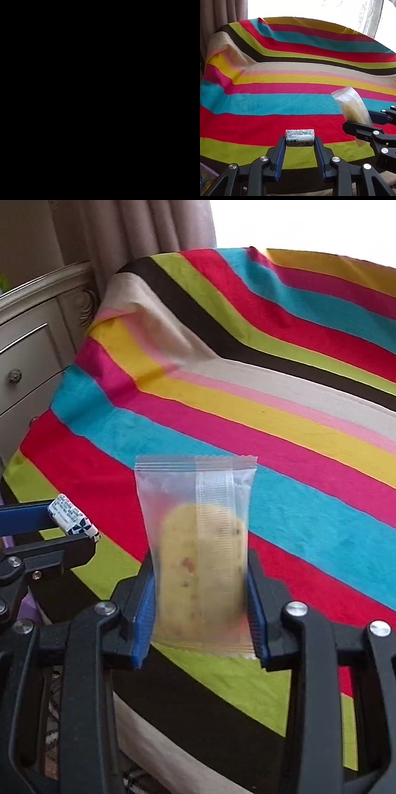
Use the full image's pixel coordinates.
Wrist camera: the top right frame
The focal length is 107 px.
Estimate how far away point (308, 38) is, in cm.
42.6
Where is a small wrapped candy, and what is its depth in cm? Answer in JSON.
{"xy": [299, 138], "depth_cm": 11.0}
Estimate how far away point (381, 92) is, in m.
0.321
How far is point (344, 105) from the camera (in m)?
0.119
